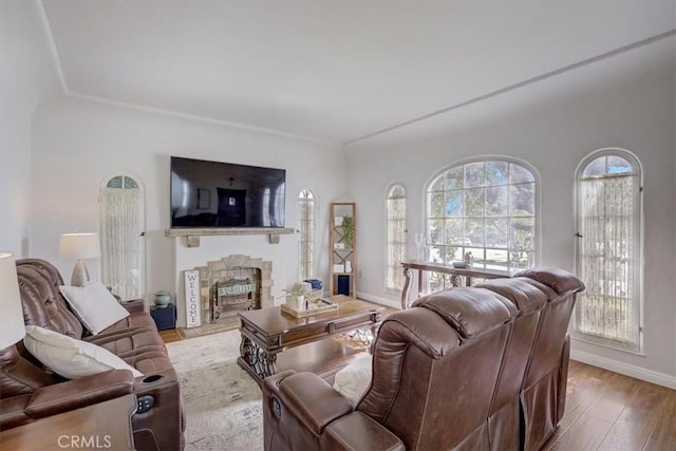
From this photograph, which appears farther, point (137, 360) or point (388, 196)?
point (388, 196)

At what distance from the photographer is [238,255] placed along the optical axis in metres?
4.83

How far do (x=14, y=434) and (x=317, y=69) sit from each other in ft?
10.1

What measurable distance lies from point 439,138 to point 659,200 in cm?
258

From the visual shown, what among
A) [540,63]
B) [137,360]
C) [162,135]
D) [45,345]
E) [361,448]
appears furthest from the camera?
[162,135]

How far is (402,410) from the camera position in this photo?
3.93 ft

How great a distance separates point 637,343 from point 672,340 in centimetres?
25

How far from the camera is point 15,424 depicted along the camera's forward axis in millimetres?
1295

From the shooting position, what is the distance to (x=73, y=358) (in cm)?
160

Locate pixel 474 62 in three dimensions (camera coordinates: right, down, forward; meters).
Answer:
(1.24, -1.47, 2.88)

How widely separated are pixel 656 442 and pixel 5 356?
3.79 metres

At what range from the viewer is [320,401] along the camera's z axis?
1371mm

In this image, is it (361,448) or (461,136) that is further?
(461,136)

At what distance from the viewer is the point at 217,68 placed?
304cm

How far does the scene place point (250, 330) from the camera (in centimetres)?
291

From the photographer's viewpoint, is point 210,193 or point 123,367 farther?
point 210,193

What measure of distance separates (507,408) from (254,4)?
115 inches

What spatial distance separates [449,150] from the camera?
4.66m

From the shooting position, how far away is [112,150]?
4.06 meters

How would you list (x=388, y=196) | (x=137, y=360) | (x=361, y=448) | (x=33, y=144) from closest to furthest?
(x=361, y=448), (x=137, y=360), (x=33, y=144), (x=388, y=196)

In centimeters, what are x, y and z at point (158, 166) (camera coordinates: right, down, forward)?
(-245, -81, 436)

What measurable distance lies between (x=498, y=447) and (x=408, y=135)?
430cm

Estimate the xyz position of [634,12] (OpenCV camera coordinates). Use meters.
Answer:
(2.01, -1.45, 2.17)
